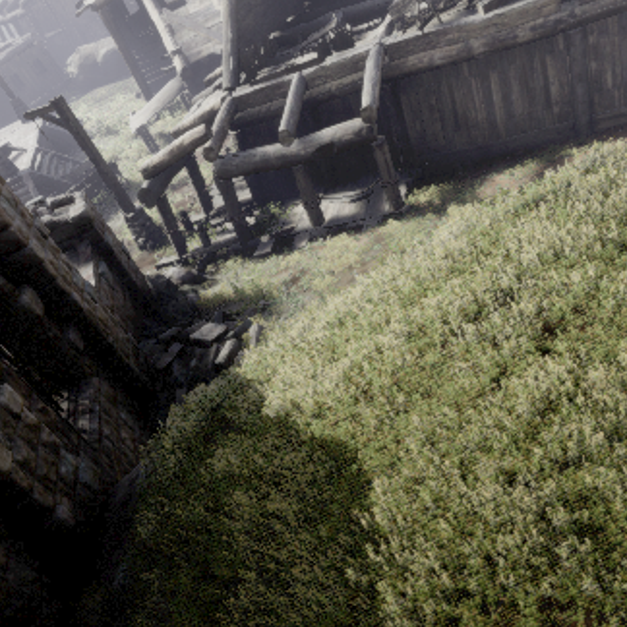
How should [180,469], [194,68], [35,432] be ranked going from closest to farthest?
1. [180,469]
2. [35,432]
3. [194,68]

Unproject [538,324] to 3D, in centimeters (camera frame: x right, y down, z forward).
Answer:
(177, 10, 471)

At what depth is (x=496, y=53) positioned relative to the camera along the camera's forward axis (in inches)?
649

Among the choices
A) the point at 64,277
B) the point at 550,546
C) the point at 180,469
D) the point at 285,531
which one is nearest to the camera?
the point at 550,546

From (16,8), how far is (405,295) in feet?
213

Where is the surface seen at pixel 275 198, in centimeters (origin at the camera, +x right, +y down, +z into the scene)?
(-100, -331, 2050)

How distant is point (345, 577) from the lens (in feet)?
12.4

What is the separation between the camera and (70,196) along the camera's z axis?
16468 millimetres

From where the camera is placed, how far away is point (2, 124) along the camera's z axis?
51.2 m

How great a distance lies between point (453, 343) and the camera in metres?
5.05

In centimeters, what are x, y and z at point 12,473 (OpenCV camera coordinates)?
(-299, 167, 652)

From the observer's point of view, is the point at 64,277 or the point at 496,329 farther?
the point at 64,277

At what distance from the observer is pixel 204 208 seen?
71.8ft

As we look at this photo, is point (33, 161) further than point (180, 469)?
Yes

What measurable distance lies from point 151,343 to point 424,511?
11.7 m

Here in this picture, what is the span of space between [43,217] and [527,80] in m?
12.2

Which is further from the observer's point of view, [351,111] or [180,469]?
[351,111]

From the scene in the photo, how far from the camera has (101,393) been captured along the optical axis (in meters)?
11.1

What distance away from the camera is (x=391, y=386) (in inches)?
198

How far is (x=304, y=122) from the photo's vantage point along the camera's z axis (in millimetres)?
18941

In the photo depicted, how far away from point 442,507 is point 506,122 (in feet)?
50.8

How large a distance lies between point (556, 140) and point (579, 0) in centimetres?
310

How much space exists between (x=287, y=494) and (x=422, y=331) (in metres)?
1.92
